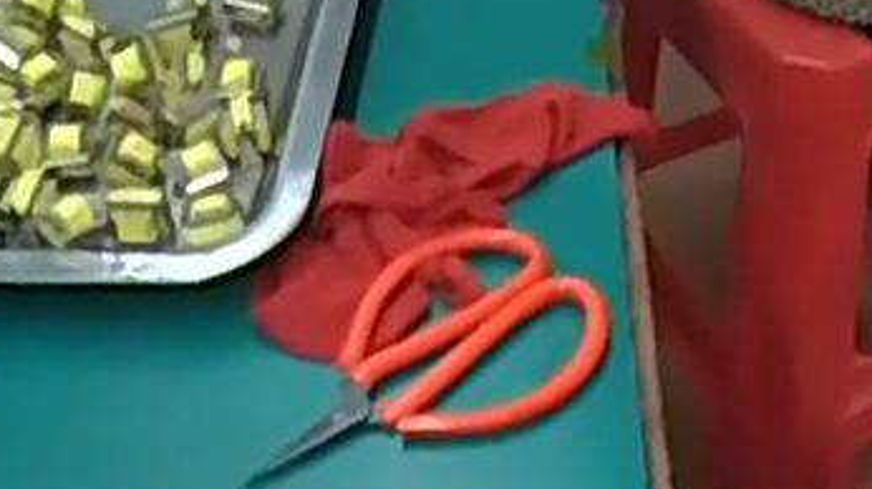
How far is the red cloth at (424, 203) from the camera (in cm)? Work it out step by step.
Edge pixels: (275, 347), (614, 93)
Real size ~ 13.9 cm
Apparent size = sqrt((614 - 275)**2 + (347 - 93)**2) = 424 px
Focal length ~ 1620 px
Distance = focal length * real size / apparent size = 1620 * 13.9 / 424 = 53.1 cm
